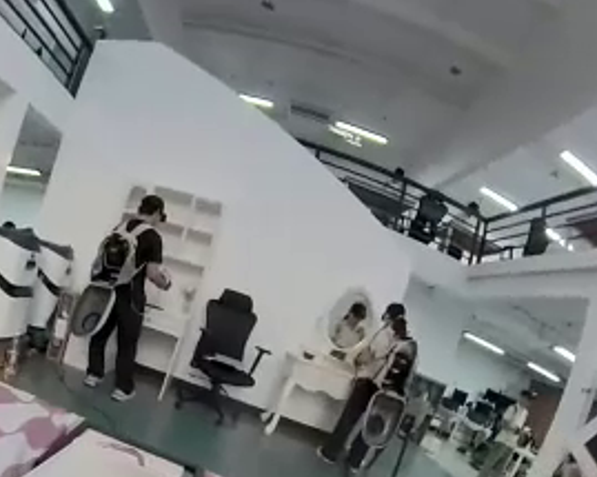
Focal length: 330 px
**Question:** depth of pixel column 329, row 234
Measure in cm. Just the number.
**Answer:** 359.1

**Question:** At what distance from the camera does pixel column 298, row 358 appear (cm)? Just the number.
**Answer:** 287.1

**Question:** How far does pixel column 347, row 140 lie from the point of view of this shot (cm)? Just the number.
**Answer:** 839.7

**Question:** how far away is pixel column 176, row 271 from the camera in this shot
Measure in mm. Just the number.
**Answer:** 3053

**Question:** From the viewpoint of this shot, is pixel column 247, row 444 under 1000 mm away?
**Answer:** no

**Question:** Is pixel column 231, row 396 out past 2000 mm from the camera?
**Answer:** yes

